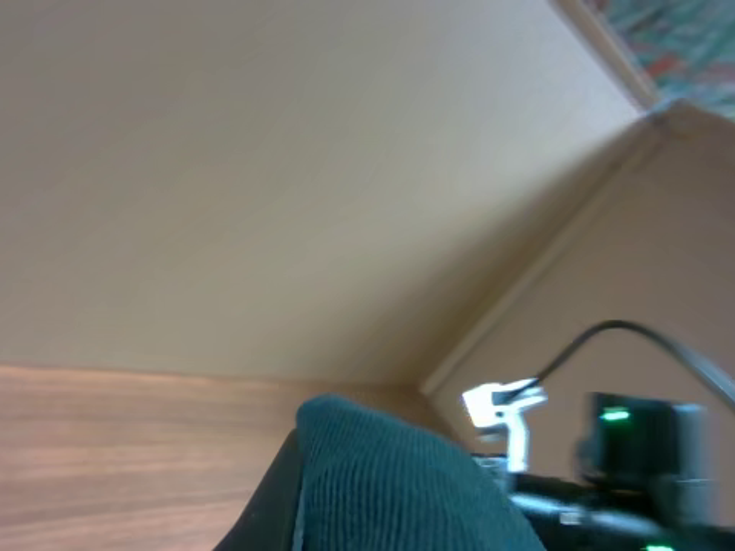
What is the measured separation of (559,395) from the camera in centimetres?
97.9

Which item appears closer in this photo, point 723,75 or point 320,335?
point 320,335

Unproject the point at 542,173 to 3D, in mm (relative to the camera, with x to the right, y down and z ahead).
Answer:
(320, -187, 937)

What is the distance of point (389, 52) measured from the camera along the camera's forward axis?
640mm

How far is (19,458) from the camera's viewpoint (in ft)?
1.72

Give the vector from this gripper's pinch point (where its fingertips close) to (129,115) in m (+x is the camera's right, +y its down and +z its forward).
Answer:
(-0.252, -0.209, 0.427)

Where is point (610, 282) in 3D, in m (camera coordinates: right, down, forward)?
(0.449, 0.013, 0.956)

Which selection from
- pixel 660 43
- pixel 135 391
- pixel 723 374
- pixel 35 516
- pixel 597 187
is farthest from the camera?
pixel 660 43

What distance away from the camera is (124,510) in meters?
0.54

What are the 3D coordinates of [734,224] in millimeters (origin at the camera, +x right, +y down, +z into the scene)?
(589, -83, 842)

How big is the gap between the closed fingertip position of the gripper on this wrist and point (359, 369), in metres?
0.94

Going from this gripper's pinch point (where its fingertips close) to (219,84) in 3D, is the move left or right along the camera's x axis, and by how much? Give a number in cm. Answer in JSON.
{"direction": "left", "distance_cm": 16.0}

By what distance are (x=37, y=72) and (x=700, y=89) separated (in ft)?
8.51

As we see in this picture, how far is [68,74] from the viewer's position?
47.1 cm

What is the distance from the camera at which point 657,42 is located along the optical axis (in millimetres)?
2436

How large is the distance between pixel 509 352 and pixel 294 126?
26.93 inches

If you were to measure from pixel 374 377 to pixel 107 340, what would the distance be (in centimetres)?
55.7

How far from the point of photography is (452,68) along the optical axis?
0.70 meters

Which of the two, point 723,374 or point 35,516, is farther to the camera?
point 723,374

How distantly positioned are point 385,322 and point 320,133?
42.7 centimetres

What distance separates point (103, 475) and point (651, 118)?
1070mm

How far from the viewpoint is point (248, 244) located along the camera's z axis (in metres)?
0.70

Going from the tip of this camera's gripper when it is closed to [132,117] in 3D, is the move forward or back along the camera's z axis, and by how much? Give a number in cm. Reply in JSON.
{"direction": "forward", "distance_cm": 43.0}

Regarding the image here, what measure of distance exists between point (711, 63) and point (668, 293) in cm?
191.8

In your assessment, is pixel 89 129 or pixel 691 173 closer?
pixel 89 129

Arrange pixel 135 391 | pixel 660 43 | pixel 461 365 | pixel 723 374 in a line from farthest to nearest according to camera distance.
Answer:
pixel 660 43
pixel 461 365
pixel 723 374
pixel 135 391

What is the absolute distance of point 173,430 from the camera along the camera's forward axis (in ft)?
2.22
